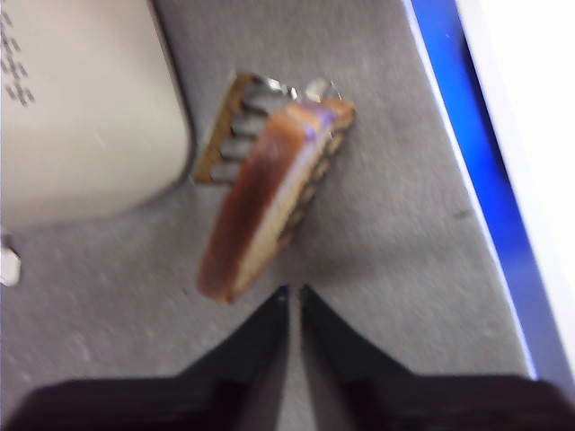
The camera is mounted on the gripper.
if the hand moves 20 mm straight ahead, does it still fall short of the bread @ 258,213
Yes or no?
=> Yes
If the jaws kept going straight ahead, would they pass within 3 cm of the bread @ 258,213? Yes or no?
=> Yes
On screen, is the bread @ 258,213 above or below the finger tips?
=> Above
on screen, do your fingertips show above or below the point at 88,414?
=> Above
